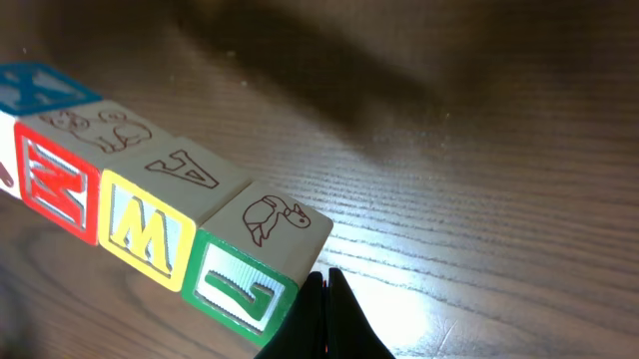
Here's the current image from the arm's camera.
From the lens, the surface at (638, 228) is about 13.2 cm away.
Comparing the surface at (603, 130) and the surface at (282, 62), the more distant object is the surface at (282, 62).
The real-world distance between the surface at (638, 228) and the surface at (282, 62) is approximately 17.5 cm.
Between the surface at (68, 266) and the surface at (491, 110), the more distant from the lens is the surface at (68, 266).
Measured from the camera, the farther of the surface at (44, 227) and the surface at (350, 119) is the surface at (44, 227).
